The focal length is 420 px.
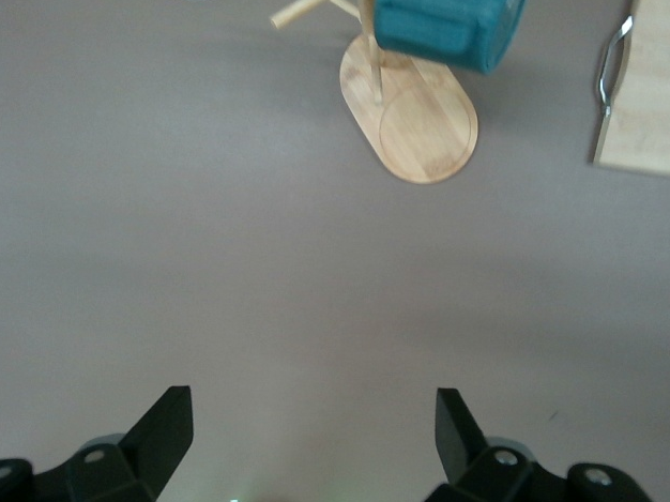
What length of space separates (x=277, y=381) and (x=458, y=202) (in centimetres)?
37.5

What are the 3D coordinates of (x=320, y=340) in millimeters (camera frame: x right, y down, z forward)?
(-21, 134, 616)

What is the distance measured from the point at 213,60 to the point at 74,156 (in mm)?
254

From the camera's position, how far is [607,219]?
550 mm

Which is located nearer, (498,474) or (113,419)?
(498,474)

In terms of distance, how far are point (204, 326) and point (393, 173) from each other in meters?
0.360

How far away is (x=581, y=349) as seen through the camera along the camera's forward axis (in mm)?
577

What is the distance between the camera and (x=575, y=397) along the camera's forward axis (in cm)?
58.7

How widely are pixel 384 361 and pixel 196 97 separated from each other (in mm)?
464

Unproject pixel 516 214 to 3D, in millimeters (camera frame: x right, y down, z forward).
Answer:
(247, -50, 561)

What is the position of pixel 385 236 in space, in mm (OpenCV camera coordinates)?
(72, -21, 584)

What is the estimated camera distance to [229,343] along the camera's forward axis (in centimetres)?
63.1

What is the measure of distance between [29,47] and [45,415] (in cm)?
57.3

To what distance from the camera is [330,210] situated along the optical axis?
587mm

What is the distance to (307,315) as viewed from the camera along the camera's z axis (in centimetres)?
61.2

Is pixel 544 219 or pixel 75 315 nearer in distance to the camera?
pixel 544 219

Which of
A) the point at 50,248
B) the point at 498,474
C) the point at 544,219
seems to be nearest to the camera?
the point at 498,474

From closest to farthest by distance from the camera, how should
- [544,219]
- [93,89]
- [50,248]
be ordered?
1. [544,219]
2. [93,89]
3. [50,248]

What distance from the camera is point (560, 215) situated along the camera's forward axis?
0.555 m

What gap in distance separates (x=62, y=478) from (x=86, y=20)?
2.221 feet

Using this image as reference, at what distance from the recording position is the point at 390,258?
0.588 meters

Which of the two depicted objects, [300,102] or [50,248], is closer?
[300,102]

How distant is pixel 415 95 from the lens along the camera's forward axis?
1.784 ft
